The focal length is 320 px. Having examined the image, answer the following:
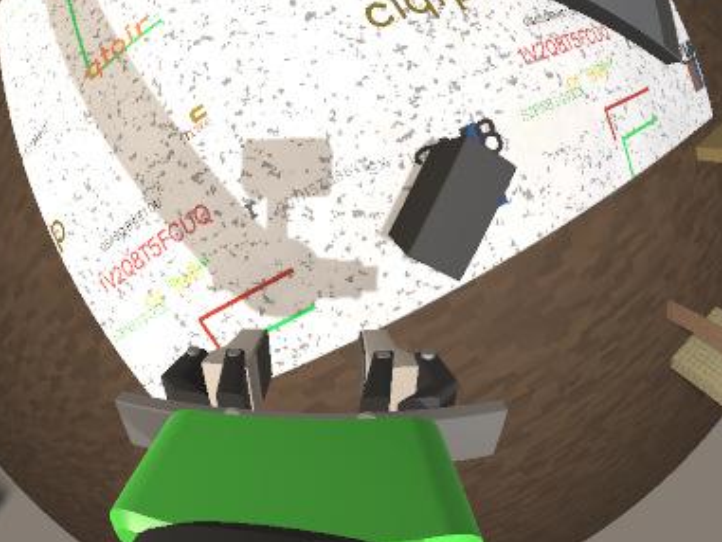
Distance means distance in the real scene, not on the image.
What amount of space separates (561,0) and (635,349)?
1780mm

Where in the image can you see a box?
(451, 205)

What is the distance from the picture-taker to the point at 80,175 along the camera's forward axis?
0.187m

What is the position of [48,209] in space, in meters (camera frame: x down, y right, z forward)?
(-0.052, -0.280, 0.191)

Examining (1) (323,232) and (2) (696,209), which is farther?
(2) (696,209)

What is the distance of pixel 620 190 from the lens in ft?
3.239

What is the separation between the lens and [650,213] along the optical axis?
1.030 metres

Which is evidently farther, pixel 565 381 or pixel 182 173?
pixel 565 381

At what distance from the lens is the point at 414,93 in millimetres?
197

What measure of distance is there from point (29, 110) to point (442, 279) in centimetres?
40.8

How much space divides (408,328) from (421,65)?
0.939m

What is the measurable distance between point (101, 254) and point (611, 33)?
1.663ft

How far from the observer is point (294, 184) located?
209 mm

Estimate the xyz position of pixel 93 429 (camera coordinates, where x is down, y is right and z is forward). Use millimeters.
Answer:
(840, -1355, 1127)

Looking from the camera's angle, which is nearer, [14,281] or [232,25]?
[232,25]

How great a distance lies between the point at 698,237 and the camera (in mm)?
1106

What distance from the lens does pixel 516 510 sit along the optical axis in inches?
61.13

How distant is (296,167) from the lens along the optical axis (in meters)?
0.206
